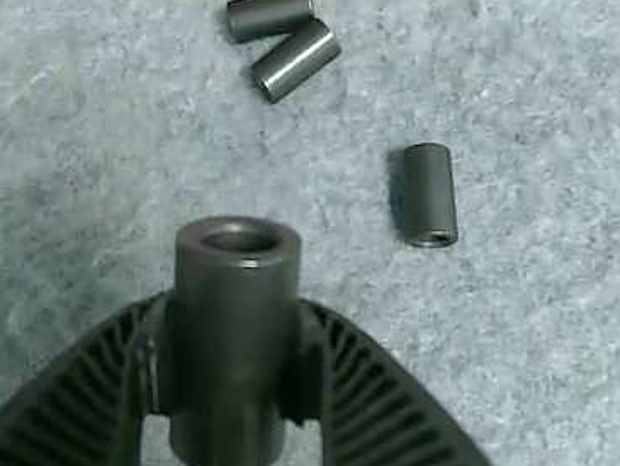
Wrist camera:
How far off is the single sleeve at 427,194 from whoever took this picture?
Looks like 10.5 inches.
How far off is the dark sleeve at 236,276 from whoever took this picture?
Looks like 4.4 inches.
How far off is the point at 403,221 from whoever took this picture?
Looks like 11.1 inches.
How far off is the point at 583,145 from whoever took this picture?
Looks like 11.0 inches.
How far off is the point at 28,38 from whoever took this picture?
Looks like 13.1 inches.
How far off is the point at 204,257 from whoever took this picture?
Looks like 4.4 inches.
